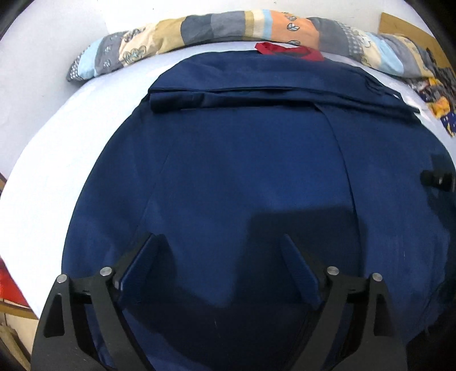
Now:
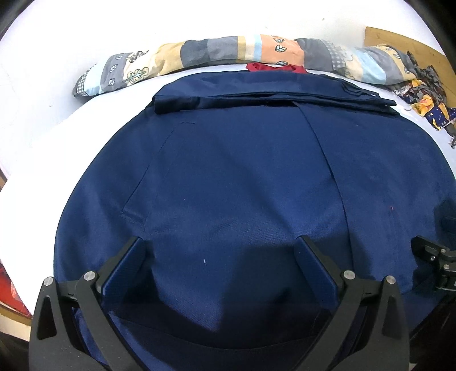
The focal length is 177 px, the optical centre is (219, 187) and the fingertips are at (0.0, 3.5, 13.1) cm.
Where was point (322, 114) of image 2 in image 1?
[348, 125]
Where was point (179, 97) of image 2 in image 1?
[179, 93]
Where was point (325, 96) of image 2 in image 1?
[347, 96]
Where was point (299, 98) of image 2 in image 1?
[320, 98]
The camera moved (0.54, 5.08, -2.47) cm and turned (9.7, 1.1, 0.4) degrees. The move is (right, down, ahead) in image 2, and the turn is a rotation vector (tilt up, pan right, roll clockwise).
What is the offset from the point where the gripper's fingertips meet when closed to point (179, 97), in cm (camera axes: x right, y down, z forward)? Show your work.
Same point in image 1: (179, 93)
Lens distortion: large, but it mostly cancels out here
Without the rotation = (179, 93) rotated by (-9.7, -1.1, -0.4) degrees = (178, 129)
Shift in y = 129 - 97 = 32 px
Pixels from centre = 129 - 187 = -58 px
Depth = (focal length × move down - pixels from centre × move ahead) / shift = (177 × 5.08 - (-58) × (-2.47)) / 32 = (899.16 - 143.26) / 32 = 755.9 / 32 = 23.6 cm
Right of the camera ≈ -6.0 cm
Down from the camera ≈ -13.6 cm
From the fingertips = (right, down, depth) - fingertips = (-6.0, -13.6, 23.6) - (0.0, 3.5, 13.1) = (-6.0, -17.1, 10.5) cm
Would closing now pinch that exact spot? no
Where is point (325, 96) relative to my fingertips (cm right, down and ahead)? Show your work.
Same point in image 1: (347, 96)
Lens distortion: large, but it mostly cancels out here
Without the rotation = (347, 96) rotated by (-9.7, -1.1, -0.4) degrees = (333, 131)
Shift in y = 131 - 96 = 35 px
Pixels from centre = 131 - 187 = -56 px
Depth = (focal length × move down - pixels from centre × move ahead) / shift = (177 × 5.08 - (-56) × (-2.47)) / 35 = (899.16 - 138.32) / 35 = 760.84 / 35 = 21.7 cm
Right of the camera ≈ 16.8 cm
Down from the camera ≈ -14.6 cm
From the fingertips = (right, down, depth) - fingertips = (16.8, -14.6, 21.7) - (0.0, 3.5, 13.1) = (16.8, -18.1, 8.6) cm
Would closing now pinch that exact spot? no
